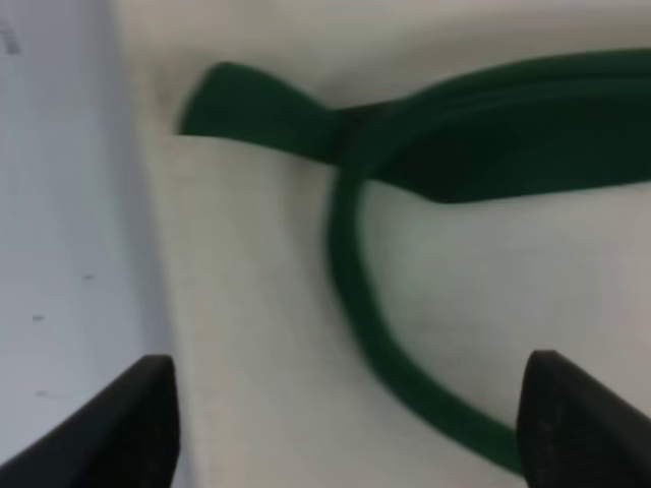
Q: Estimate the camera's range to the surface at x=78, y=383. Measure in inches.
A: 10.5 in.
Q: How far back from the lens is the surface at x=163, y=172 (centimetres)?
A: 24.2 cm.
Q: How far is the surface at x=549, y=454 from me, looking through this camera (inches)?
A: 4.3 in.
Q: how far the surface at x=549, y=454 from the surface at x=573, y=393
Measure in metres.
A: 0.015 m.
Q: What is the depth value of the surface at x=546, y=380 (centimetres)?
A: 11.0 cm.
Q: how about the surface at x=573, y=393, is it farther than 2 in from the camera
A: Yes.
